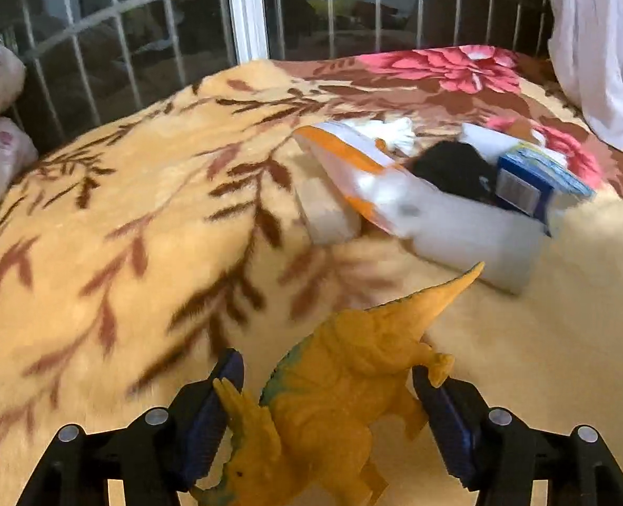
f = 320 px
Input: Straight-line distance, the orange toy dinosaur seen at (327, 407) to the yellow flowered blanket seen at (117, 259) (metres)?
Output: 0.206 metres
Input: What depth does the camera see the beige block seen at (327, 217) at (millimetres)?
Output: 206 millimetres
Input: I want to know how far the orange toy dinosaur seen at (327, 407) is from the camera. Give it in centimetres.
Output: 7.7 centimetres
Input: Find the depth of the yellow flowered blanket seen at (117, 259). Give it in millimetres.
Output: 213 millimetres
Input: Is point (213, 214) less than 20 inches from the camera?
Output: yes
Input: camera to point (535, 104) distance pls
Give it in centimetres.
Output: 43.0 centimetres
